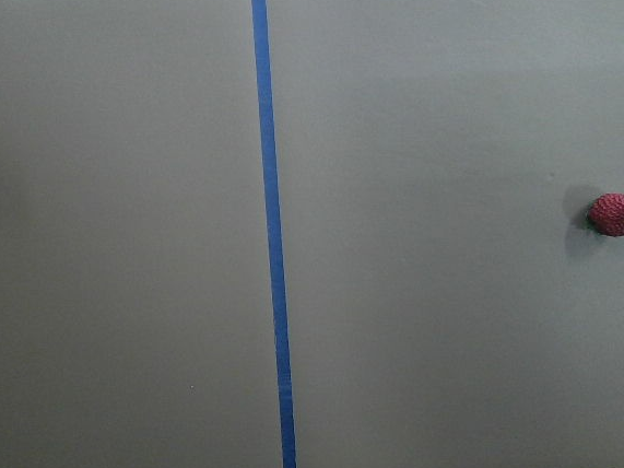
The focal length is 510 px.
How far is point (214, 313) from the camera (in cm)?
36.0
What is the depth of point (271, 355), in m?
0.364
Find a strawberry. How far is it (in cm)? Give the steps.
Pixel: (605, 214)
Endpoints: (605, 195), (605, 234)
Size in pixels = 234 - 195 = 39 px
Real size ≈ 2.8 cm
Depth = focal length · real size / size in pixels = 510 · 2.8 / 39 = 36.6 cm
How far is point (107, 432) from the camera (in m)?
0.361
